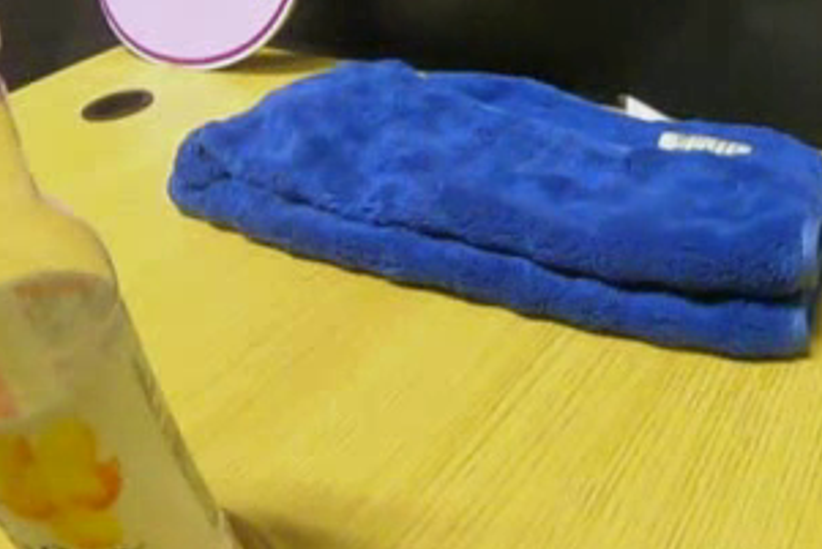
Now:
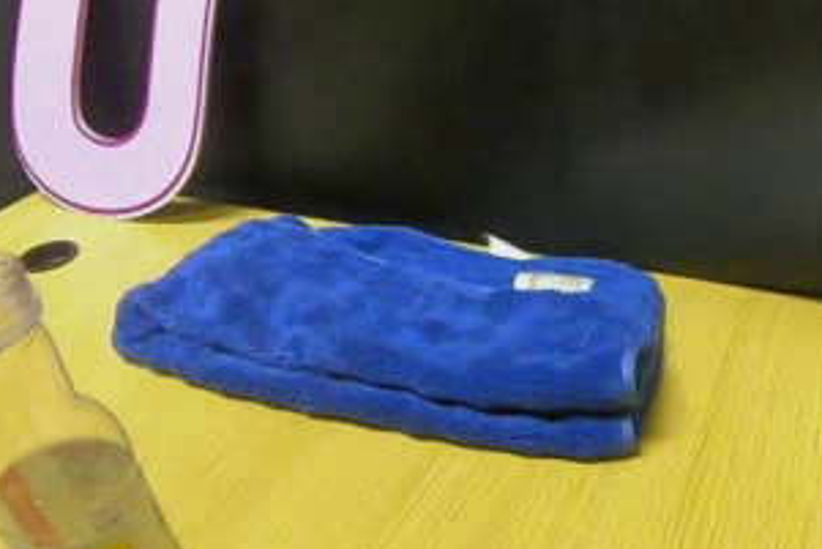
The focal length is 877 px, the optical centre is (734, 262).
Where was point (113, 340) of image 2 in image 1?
[169, 187]
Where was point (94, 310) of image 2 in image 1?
[154, 157]
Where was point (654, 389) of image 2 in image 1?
out of view
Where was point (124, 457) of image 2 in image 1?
[106, 299]
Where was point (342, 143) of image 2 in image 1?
[465, 0]
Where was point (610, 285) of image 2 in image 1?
[774, 152]
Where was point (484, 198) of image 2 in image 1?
[625, 64]
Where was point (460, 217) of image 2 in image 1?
[595, 77]
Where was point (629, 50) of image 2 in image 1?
out of view
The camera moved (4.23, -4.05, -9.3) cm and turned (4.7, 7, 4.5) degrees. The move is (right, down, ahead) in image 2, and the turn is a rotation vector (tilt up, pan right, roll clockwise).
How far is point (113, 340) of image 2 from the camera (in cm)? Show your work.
In image 1: (169, 187)
Lens distortion: too large to triangulate
Depth by eye ≈ 45.5 cm
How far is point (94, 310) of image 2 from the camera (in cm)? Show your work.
In image 1: (154, 157)
Lens distortion: too large to triangulate
Depth by eye ≈ 50.6 cm
